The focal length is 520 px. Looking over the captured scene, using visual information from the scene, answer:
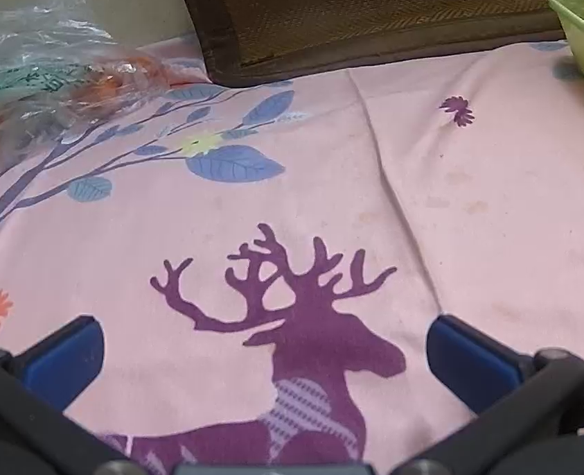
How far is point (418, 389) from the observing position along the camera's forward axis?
0.560ft

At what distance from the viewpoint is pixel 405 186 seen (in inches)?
9.91

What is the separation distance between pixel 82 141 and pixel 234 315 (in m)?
0.245

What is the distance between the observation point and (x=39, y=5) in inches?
15.87

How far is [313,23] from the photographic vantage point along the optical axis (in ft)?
1.428

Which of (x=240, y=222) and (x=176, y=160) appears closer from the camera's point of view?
(x=240, y=222)

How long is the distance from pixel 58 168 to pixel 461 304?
300mm

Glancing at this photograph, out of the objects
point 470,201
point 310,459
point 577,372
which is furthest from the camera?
point 470,201

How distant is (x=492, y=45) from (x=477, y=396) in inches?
13.97

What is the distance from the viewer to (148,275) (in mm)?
244

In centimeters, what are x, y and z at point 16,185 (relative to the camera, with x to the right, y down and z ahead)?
(-20.8, -3.7, 35.0)

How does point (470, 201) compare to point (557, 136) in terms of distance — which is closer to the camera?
point (470, 201)

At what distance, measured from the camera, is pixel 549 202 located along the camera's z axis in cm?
22.6

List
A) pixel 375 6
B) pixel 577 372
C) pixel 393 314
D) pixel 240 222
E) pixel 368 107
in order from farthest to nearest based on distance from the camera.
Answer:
pixel 375 6, pixel 368 107, pixel 240 222, pixel 393 314, pixel 577 372

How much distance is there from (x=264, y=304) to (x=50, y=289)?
0.119m

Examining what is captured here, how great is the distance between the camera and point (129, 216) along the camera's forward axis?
0.287 metres

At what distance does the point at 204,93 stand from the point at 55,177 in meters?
0.145

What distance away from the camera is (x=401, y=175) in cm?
25.8

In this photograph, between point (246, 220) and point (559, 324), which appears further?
point (246, 220)

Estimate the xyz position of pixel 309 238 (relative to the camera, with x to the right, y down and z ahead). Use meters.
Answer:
(0.008, 0.001, 0.243)

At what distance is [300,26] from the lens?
0.439 meters

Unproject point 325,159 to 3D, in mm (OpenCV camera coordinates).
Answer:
(19, -44, 291)

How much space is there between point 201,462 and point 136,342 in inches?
2.67
